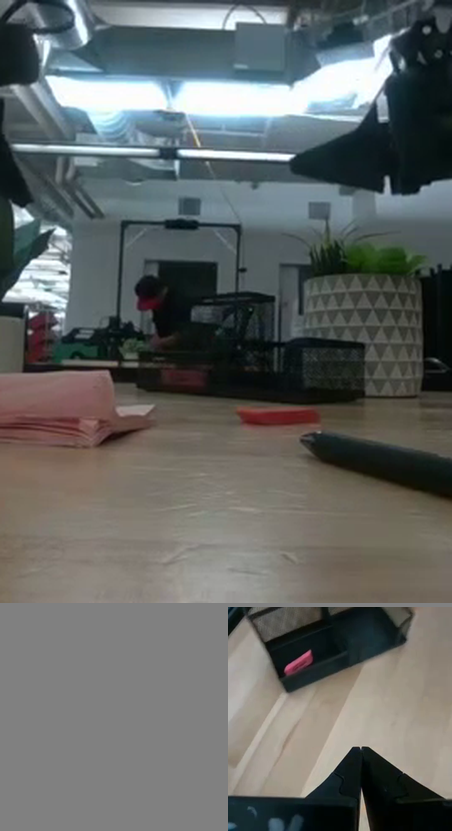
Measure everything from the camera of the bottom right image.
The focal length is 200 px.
Prompt: Let me check the distance from the pink eraser at (298, 662) to the spot at (284, 670).
Response: 2.2 centimeters.

Prompt: Let me check the distance from the spot at (288, 759) to the spot at (255, 776).
Response: 4.6 centimeters.

Prompt: Let me check the distance from the spot at (286, 733) to the spot at (356, 719).
Response: 9.8 centimeters.

Prompt: Let me check the distance from the spot at (318, 690) to the spot at (282, 639).
Response: 8.8 centimeters.

Prompt: Estimate how far from the lens the pink eraser at (298, 662) is.
Response: 29.3 centimeters.

Prompt: Give the depth of the spot at (318, 690) relative to the camera.
Response: 29.6 centimeters.

Prompt: Guess how far the spot at (288, 759) is from the lens.
Response: 26.0 centimeters.

